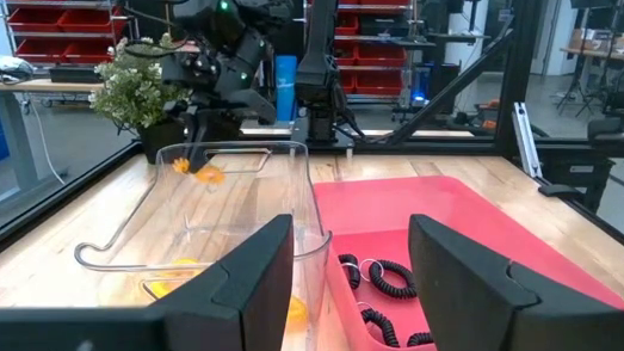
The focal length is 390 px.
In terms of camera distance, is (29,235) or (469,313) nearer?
(469,313)

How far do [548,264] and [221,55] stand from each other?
0.427m

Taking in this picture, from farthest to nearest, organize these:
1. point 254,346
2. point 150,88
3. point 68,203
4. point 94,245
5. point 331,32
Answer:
point 331,32 > point 150,88 > point 68,203 > point 94,245 > point 254,346

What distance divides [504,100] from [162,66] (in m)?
0.589

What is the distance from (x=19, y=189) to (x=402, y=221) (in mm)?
2608

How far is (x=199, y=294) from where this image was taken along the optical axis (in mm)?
63

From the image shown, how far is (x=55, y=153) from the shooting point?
2.869m

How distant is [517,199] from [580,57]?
386.9 cm

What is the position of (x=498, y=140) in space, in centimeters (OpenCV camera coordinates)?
(36.3, -6.9, 74.3)

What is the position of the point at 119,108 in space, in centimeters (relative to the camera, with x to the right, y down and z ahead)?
(-31.6, -11.1, 63.6)

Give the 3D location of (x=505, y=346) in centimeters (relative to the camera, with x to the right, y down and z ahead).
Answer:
(3.1, 2.8, 6.2)

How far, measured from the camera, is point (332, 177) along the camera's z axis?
653 mm

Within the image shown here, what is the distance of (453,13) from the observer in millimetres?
3633

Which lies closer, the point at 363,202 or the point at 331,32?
the point at 363,202

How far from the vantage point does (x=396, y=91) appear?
360.8 cm

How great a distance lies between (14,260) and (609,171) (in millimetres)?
893

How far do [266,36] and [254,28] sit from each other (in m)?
0.026

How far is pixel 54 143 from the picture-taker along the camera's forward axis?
307.5cm

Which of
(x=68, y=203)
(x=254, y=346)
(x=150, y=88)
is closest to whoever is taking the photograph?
(x=254, y=346)

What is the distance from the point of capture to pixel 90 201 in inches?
22.42

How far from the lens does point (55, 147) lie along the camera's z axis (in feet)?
9.786

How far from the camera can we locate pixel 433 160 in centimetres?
73.7
